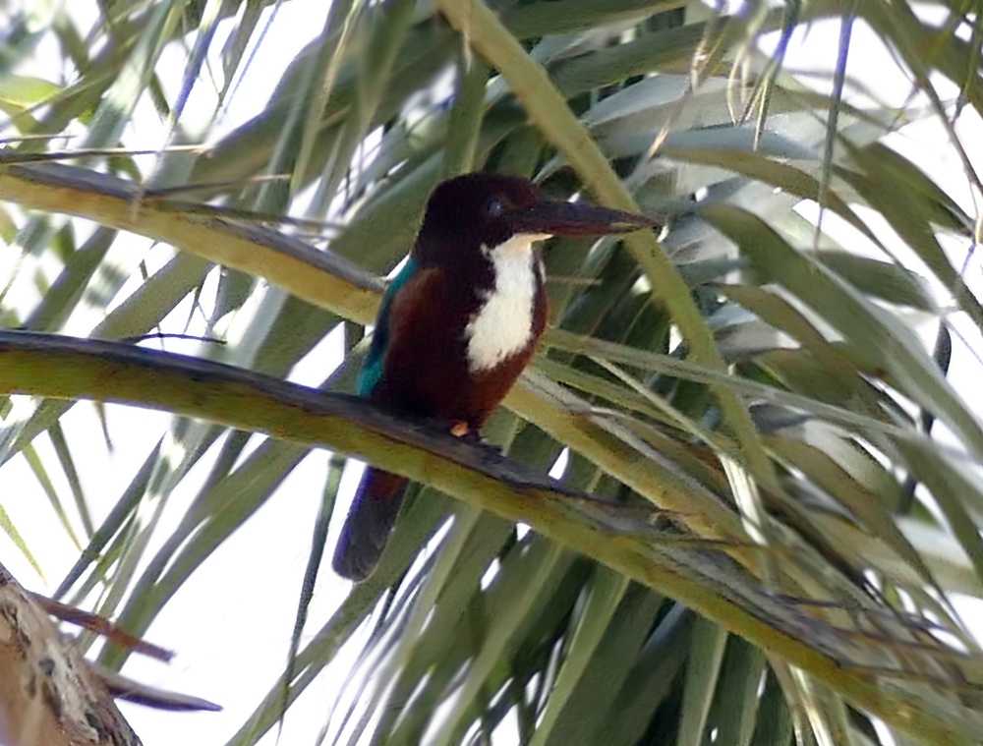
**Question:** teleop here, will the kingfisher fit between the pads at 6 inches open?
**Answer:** yes

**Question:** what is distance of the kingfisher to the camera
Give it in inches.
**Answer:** about 35.8 inches

